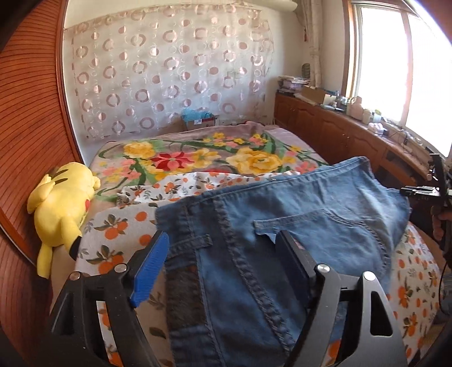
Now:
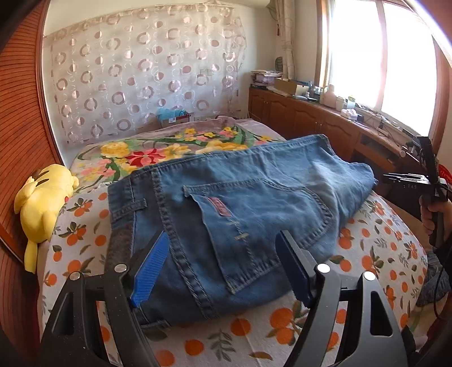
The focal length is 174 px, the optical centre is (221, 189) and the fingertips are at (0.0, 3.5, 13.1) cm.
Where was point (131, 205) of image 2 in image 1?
[191, 242]
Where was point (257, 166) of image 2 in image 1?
[316, 194]
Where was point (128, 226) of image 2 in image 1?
[190, 268]
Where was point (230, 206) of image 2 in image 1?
[305, 247]
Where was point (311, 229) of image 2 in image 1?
[376, 271]
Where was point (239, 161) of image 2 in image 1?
[302, 190]
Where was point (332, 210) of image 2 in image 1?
[388, 249]
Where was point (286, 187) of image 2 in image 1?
[345, 220]
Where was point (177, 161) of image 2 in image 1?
[242, 189]
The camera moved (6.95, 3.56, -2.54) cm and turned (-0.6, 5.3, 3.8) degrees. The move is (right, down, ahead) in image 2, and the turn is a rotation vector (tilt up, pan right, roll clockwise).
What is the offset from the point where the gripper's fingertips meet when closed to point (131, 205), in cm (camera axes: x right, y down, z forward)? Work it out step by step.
In image 1: (191, 242)
Lens distortion: too large to triangulate
Estimated depth ≈ 19.9 cm
Right of the camera ≈ -11.4 cm
Down from the camera ≈ 2.1 cm
From the fingertips = (right, down, depth) - fingertips = (-11.4, 2.1, 19.9) - (0.0, 3.5, 13.1) = (-11.4, -1.4, 6.8) cm
Is that point where the fingertips would close? no
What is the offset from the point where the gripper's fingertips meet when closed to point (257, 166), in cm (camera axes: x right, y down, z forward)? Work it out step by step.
In image 1: (316, 194)
Lens distortion: too large to triangulate
Estimated depth ≈ 28.6 cm
Right of the camera = (x - centre x) · depth / focal length = (257 - 221) · 28.6 / 174 = 5.9 cm
Down from the camera = (y - centre y) · depth / focal length = (166 - 189) · 28.6 / 174 = -3.8 cm
From the fingertips = (right, down, depth) - fingertips = (5.9, -3.8, 28.6) - (0.0, 3.5, 13.1) = (5.9, -7.3, 15.5) cm
Is that point where the fingertips would close? no
